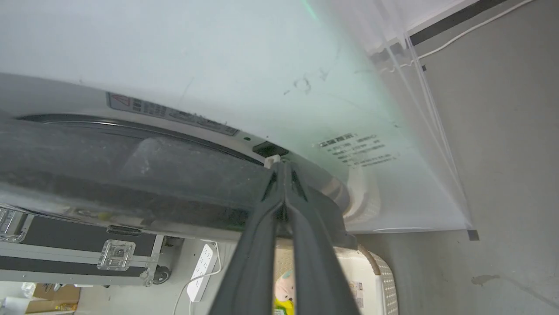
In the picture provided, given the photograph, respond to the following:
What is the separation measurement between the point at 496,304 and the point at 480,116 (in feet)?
1.24

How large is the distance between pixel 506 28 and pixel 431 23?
0.547 ft

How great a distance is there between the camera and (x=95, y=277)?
819mm

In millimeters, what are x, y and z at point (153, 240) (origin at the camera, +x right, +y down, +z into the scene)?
(-598, 409, 1020)

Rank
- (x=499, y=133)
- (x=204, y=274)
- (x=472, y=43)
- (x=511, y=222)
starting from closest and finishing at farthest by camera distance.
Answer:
(x=511, y=222) → (x=499, y=133) → (x=472, y=43) → (x=204, y=274)

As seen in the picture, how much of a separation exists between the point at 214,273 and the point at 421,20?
1.16 meters

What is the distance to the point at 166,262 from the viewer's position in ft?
3.91

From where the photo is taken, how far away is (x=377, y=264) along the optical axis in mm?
386

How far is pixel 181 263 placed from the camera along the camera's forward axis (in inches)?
44.59

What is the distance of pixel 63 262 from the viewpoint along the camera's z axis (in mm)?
757

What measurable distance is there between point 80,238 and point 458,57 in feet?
4.64

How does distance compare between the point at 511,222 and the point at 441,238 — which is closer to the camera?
the point at 511,222

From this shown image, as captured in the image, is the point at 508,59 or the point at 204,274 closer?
the point at 508,59

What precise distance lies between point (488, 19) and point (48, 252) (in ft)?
5.09

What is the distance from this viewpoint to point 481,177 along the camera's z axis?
0.43m

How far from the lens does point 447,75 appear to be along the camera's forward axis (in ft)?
1.77

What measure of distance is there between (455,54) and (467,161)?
29.8 cm

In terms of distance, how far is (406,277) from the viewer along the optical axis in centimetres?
45.8

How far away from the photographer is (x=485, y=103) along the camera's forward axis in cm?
46.4

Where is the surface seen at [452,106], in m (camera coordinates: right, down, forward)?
(0.430, -0.122, 0.510)

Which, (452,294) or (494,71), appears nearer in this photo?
(452,294)

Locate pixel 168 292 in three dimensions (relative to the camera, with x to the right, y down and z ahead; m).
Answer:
(-0.576, 0.721, 1.106)

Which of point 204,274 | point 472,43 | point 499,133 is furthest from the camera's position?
point 204,274
